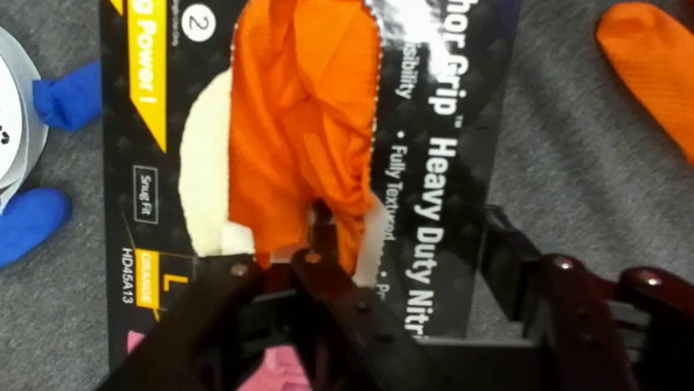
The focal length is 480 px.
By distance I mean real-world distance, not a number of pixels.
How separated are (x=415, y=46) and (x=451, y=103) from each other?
2.0 cm

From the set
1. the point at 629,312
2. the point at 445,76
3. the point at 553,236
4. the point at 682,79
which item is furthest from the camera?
the point at 553,236

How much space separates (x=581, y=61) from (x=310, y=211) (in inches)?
5.35

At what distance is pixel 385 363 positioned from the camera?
0.263 ft

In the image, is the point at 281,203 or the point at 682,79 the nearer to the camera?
the point at 281,203

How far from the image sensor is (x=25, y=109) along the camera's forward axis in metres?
0.194

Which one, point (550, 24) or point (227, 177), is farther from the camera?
point (550, 24)

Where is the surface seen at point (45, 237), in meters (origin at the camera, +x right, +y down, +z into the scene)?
(-0.137, 0.019, 0.213)

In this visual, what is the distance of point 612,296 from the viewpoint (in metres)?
0.122

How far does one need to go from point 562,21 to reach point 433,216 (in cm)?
11.0

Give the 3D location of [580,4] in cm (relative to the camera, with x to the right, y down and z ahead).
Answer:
(9.5, -7.8, 19.8)

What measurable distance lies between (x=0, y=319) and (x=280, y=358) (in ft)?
0.548

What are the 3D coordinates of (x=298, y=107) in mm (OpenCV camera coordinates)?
(-15, -27, 143)

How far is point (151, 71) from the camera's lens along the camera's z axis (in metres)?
0.145

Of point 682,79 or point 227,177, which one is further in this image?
point 682,79

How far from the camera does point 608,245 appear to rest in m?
0.226

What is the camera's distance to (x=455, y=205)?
15.2 centimetres

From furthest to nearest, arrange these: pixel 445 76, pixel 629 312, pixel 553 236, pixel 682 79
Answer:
pixel 553 236, pixel 682 79, pixel 445 76, pixel 629 312

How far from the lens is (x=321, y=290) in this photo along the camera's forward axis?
0.105 meters

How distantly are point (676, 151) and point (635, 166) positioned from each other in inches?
0.68

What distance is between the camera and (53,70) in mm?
206

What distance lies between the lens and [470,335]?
24.0 centimetres

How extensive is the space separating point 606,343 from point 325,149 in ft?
0.279
